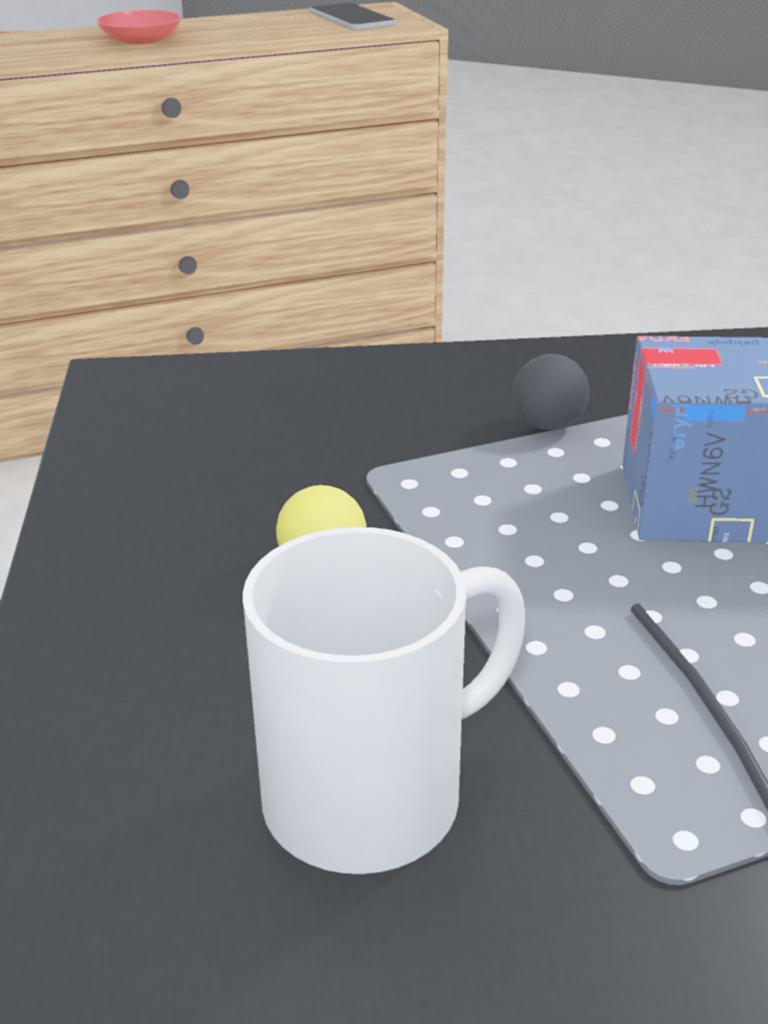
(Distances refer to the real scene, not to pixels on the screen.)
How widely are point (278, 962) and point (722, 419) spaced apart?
315 mm

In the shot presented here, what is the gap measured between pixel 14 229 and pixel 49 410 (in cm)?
28.7

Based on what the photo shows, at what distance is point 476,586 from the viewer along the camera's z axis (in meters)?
0.43

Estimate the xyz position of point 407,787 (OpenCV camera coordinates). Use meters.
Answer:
(0.008, 0.094, 0.413)

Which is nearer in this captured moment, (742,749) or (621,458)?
(742,749)

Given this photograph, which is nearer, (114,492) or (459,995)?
(459,995)

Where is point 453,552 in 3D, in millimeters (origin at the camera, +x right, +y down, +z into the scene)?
(34, 20, 592)

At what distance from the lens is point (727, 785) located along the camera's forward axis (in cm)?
46.1

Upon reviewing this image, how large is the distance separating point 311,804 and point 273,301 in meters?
1.53

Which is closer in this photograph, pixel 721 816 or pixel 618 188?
pixel 721 816

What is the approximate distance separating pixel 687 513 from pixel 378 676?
0.26 metres

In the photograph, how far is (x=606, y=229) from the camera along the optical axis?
270.3 cm

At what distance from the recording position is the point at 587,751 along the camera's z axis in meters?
0.48

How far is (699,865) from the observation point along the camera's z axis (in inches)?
16.90

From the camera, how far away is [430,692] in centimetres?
39.6

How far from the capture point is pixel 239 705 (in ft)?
1.66

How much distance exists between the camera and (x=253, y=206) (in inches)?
70.32
